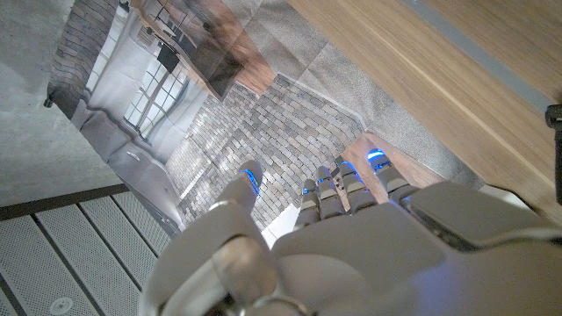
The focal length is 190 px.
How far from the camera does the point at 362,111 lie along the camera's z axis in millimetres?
516

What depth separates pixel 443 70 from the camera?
0.841 ft

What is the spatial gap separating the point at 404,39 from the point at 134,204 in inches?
74.01

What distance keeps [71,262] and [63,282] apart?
0.10 m

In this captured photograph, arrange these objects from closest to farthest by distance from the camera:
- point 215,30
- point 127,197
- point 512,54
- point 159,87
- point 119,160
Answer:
point 512,54, point 215,30, point 159,87, point 119,160, point 127,197

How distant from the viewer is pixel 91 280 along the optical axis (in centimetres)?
106.2

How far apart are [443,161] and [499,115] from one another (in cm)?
26.4

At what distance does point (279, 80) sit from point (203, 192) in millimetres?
429

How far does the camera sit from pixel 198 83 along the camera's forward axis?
63.0 cm

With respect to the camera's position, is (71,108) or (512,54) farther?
(71,108)

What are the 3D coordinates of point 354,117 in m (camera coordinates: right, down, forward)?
(0.195, -0.125, 0.524)

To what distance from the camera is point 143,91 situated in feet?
2.28

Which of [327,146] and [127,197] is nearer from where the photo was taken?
[327,146]

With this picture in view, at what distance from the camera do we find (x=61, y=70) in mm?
757

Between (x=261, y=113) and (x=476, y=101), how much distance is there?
46.3 centimetres

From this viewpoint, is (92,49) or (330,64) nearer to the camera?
(330,64)

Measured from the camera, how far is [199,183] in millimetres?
683

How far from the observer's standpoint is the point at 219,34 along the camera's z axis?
1.930 feet

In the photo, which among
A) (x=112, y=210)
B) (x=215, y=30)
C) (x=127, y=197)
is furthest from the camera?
(x=127, y=197)

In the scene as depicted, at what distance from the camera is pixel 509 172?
12.64 inches

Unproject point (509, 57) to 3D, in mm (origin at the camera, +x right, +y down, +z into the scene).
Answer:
(208, -92, 178)

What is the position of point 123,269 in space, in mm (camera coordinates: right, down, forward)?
(-971, 571, 1192)

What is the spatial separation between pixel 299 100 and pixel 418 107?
0.925 ft
